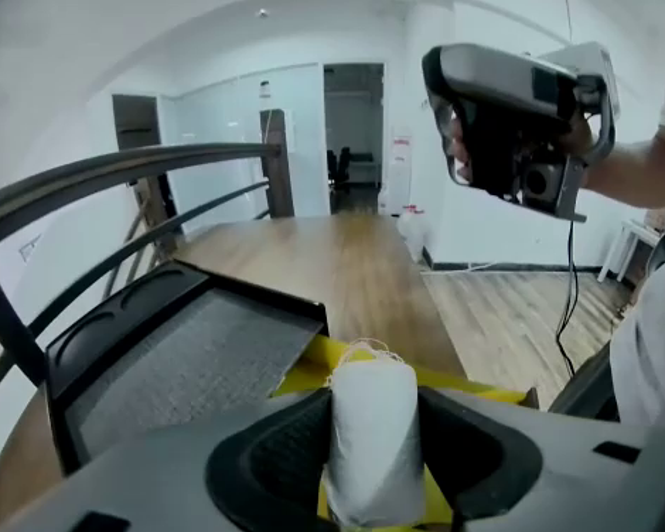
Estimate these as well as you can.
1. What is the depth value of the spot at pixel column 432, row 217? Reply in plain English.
2.07 meters.
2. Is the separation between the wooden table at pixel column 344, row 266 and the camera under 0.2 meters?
No
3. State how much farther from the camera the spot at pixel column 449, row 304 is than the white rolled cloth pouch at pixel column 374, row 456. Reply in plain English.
Estimated 1.47 meters.
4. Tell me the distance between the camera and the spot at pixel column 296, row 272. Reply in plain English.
0.39 meters or so.
